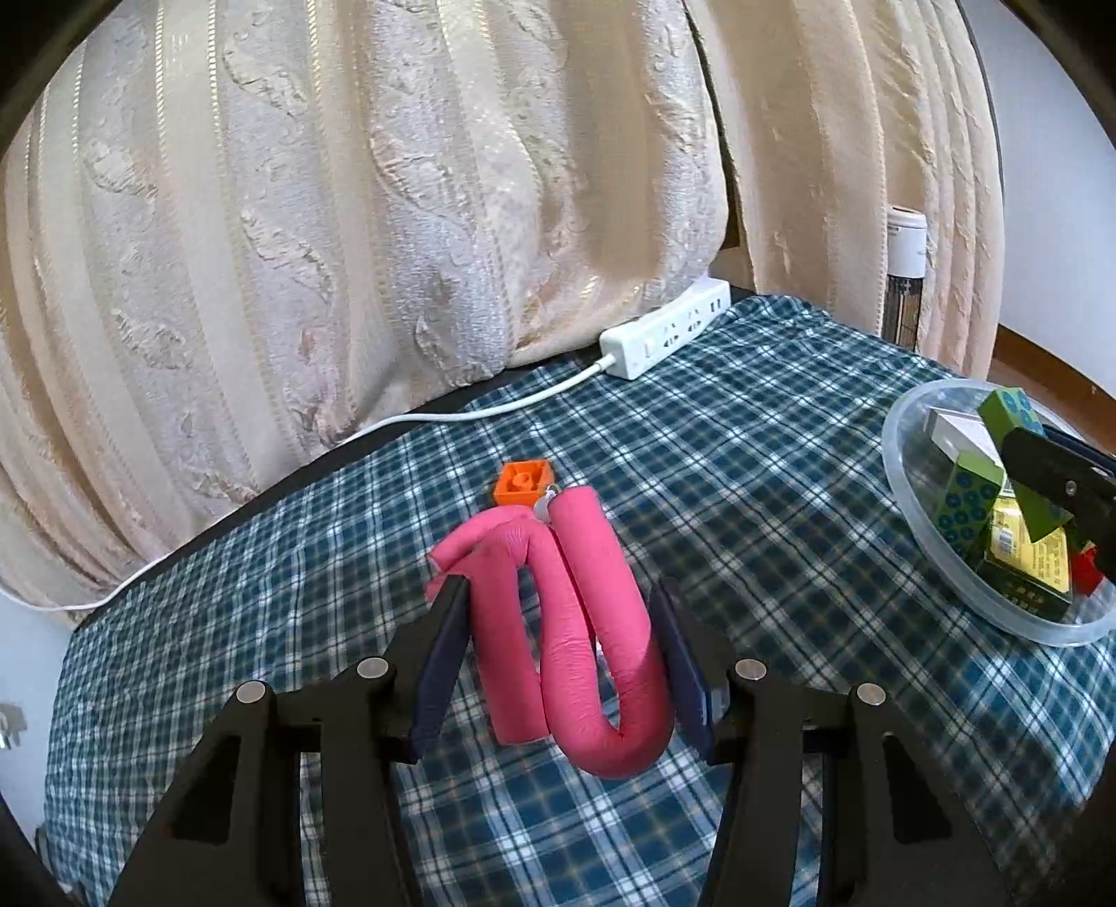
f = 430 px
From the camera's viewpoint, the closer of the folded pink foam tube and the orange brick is the folded pink foam tube.
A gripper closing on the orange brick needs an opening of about 3.8 cm.
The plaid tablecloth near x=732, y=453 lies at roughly 27.5 cm from the camera.
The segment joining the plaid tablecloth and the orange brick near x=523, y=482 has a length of 14.3 cm.
